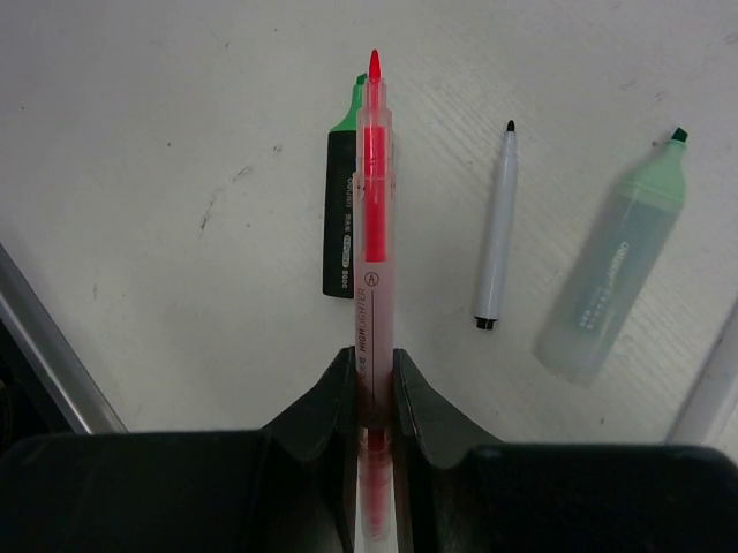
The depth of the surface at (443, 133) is 19.9 centimeters.
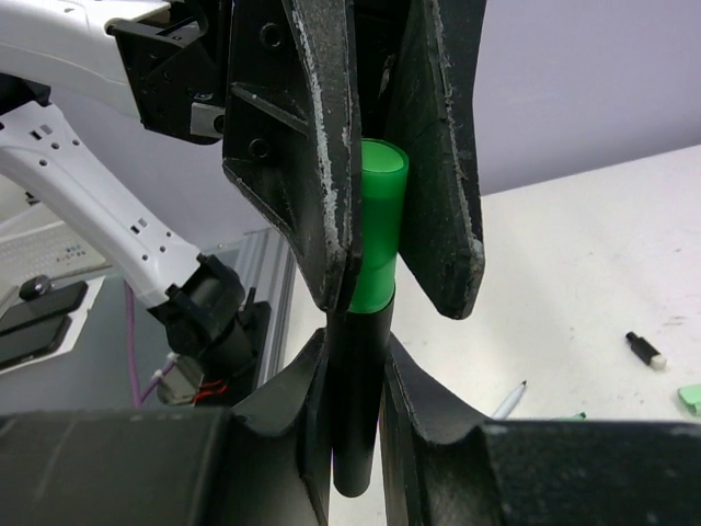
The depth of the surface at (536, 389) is 39.8 centimeters.
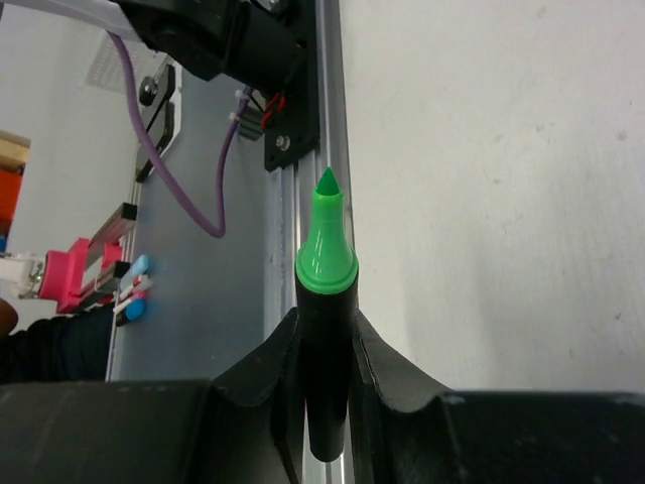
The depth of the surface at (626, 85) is 17.0 centimeters.
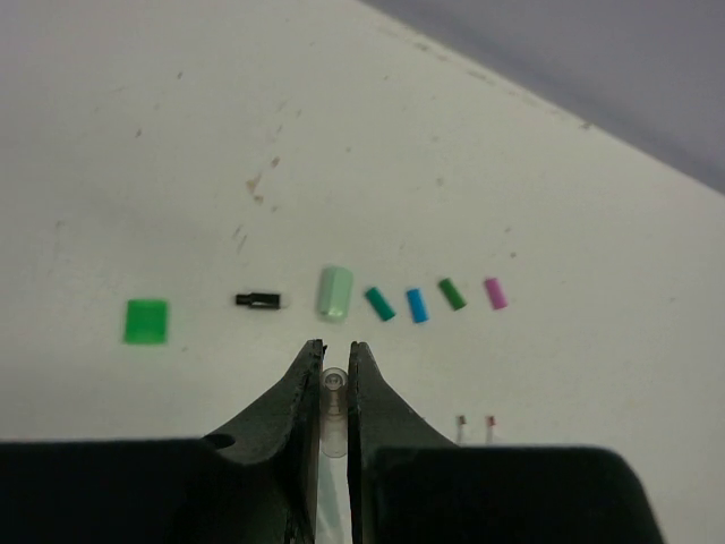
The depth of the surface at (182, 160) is 35.0 centimeters.
